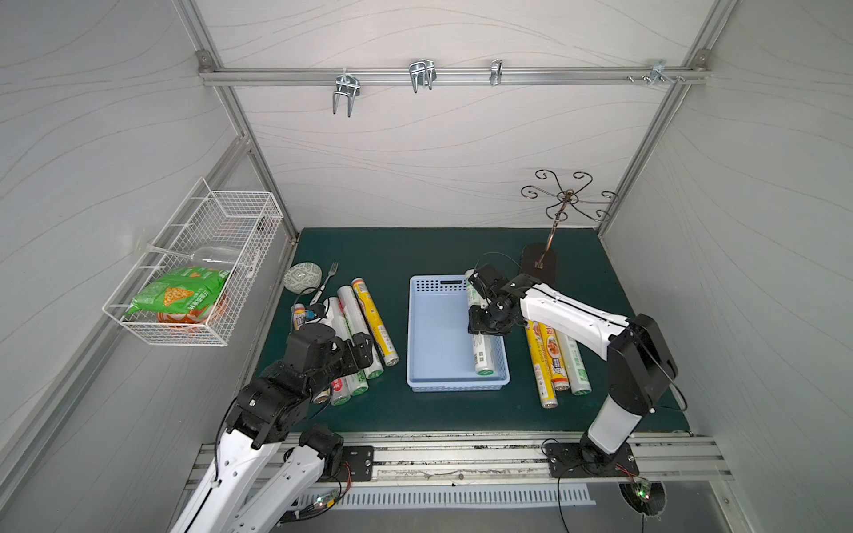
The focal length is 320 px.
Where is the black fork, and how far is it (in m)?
(335, 265), 1.114 m
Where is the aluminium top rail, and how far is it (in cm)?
(417, 77), 77.1 cm
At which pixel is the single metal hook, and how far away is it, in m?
(495, 78), 0.794 m
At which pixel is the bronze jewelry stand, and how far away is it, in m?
(538, 259), 1.096 m
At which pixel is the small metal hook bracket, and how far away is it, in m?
(658, 71), 0.784 m
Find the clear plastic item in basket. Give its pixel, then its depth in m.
(215, 257), 0.635 m
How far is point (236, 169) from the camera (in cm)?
86.5
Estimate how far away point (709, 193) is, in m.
0.805
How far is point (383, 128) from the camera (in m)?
0.947
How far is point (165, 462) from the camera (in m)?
0.664
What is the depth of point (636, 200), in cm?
108.0
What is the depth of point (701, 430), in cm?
83.8
